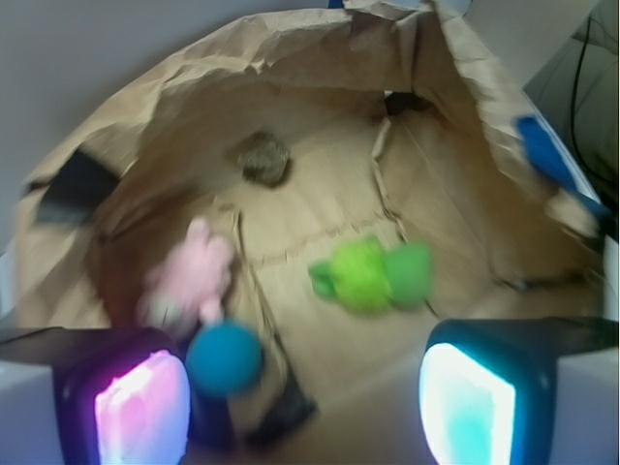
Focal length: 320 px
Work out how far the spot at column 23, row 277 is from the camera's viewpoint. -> 11.8 centimetres
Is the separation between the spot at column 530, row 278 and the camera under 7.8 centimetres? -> no
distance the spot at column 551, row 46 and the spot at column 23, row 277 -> 32.1 centimetres
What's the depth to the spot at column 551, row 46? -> 19.0 centimetres
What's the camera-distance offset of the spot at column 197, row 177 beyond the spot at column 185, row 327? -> 4.1 centimetres
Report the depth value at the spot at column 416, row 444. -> 19.3 centimetres
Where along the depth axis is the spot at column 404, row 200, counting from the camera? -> 22.9 centimetres
